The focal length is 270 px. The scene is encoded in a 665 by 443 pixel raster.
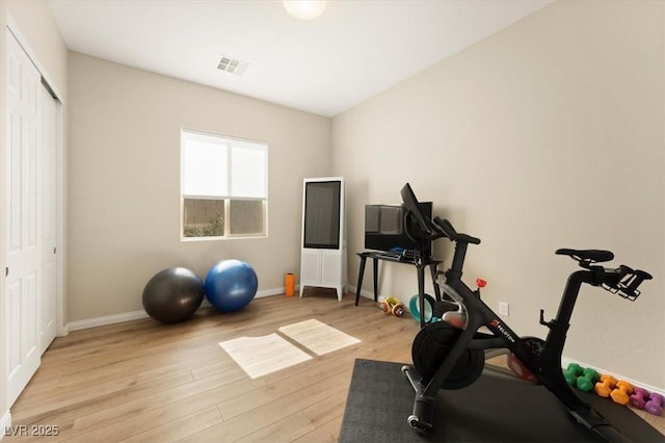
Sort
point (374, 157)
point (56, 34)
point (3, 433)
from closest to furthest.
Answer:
point (3, 433) → point (56, 34) → point (374, 157)

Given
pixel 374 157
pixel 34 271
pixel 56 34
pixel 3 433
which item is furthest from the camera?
pixel 374 157

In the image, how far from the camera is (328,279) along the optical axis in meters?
4.08

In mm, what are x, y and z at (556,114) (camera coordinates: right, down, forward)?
(1847, -878, 2262)

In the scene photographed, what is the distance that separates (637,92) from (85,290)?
17.1 ft

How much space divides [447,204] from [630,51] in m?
1.72

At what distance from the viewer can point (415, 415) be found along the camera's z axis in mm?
1593

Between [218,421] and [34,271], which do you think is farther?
[34,271]

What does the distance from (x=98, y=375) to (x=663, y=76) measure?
4.51m

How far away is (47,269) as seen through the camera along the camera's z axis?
2.49 meters

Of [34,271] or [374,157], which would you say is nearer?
[34,271]

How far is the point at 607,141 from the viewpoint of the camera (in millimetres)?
2016

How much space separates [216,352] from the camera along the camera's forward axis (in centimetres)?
249

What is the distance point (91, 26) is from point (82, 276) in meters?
2.51

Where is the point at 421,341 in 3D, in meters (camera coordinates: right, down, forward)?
(0.55, 0.74, 1.70)

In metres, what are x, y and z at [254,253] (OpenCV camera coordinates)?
(-1.18, 0.47, 4.11)

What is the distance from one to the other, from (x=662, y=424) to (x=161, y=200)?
4.73 metres

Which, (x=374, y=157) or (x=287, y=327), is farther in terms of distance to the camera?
(x=374, y=157)

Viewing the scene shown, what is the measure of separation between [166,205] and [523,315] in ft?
13.4

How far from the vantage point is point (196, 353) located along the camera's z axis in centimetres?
247

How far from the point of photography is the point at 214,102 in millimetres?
3783

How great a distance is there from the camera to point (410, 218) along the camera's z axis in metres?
2.05

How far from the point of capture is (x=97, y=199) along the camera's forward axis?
10.1 feet
